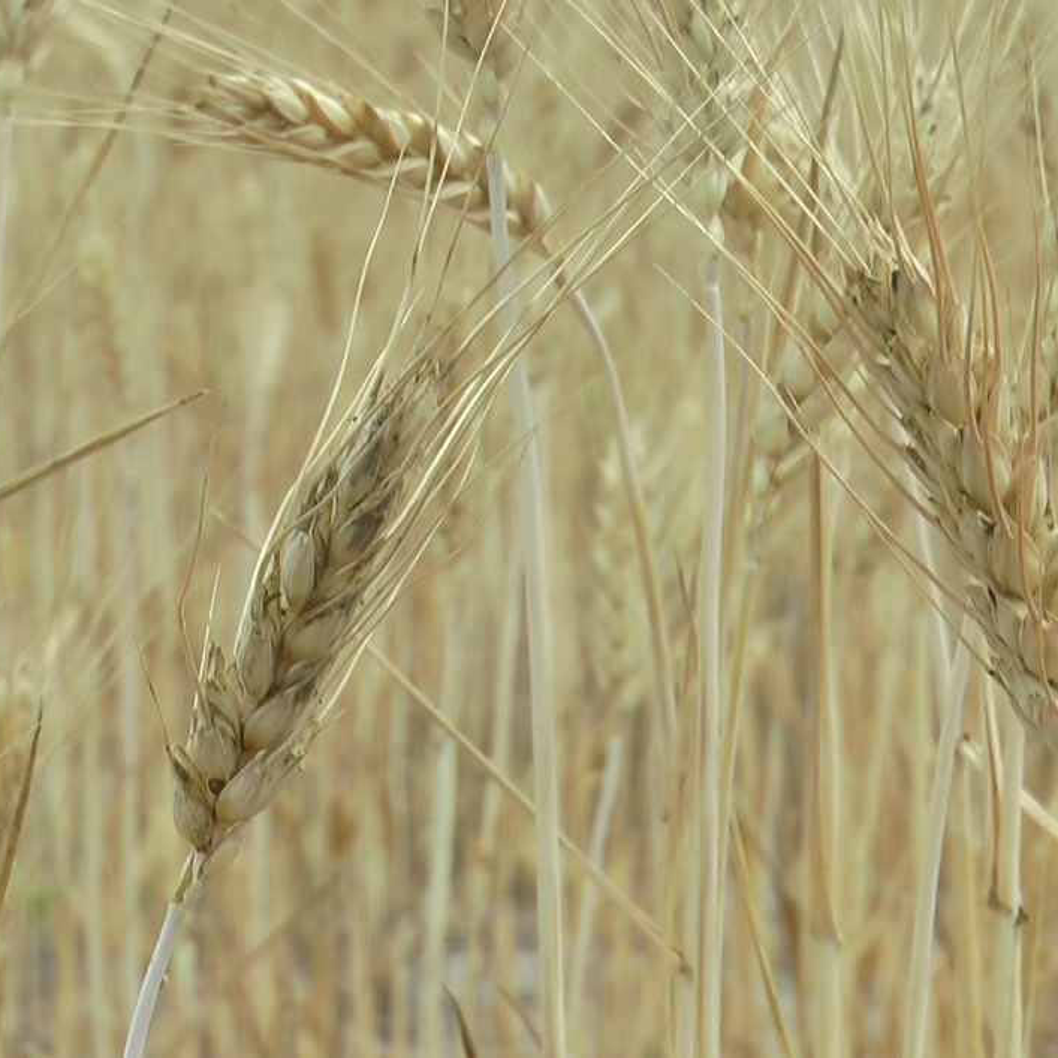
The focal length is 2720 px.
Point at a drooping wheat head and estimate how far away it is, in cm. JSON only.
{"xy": [991, 502], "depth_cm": 37.9}
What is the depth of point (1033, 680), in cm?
38.2
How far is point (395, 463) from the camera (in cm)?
37.6
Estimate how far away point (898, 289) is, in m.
0.39
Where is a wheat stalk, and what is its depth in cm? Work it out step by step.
Location: (307, 609)
Edge pixels: (189, 844), (428, 359)
Apparent size = √((428 - 189)² + (844 - 359)²) = 541 px
Actual size ≈ 7.5 cm
Distance from the camera = focal length · actual size / apparent size = 2720 · 7.5 / 541 = 37.7 cm
